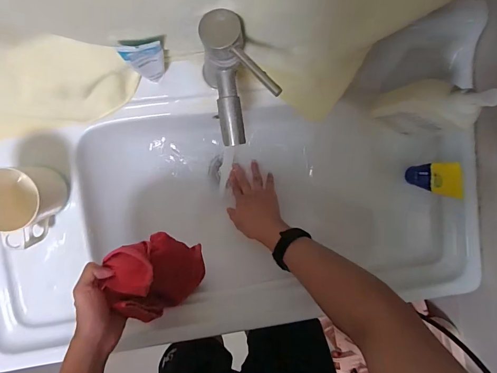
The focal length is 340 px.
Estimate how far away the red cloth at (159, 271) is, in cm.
49.4
